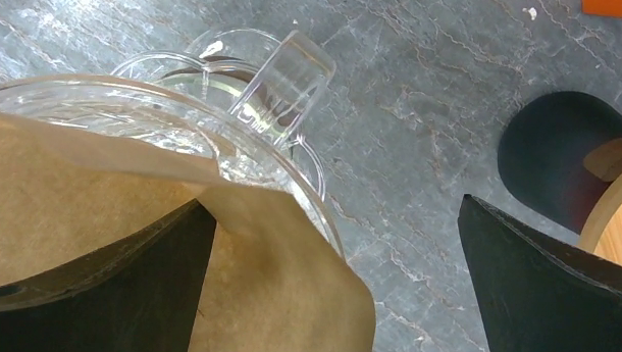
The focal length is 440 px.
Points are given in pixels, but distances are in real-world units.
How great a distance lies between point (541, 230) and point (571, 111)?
4.34 inches

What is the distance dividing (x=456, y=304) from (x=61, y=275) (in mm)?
343

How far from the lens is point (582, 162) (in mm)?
236

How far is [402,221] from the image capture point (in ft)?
1.112

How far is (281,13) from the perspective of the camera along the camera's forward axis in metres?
0.277

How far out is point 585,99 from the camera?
0.926 feet

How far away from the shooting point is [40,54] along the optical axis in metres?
0.290

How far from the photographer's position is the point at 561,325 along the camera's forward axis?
0.265 feet

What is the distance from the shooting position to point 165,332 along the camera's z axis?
11.3 centimetres

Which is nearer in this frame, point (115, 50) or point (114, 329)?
point (114, 329)

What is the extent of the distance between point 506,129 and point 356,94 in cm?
11.2

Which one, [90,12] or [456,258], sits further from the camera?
[456,258]

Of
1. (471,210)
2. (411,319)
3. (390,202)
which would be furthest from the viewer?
(411,319)

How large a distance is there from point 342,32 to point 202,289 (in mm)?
197

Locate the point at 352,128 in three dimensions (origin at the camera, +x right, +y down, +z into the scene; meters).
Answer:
(0.030, -0.034, 0.308)

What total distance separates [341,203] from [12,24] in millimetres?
244

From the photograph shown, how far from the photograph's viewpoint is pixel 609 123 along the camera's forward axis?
252 mm

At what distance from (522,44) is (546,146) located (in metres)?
0.072

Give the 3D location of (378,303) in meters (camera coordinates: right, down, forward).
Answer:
(0.057, 0.106, 0.369)

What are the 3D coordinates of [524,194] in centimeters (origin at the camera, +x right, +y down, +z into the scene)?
(15.0, 1.3, 29.8)

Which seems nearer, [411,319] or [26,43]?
[26,43]

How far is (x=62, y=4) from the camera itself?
0.277m

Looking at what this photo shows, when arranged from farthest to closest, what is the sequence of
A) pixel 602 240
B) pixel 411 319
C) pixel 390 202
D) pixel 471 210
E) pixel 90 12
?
pixel 411 319, pixel 390 202, pixel 90 12, pixel 602 240, pixel 471 210
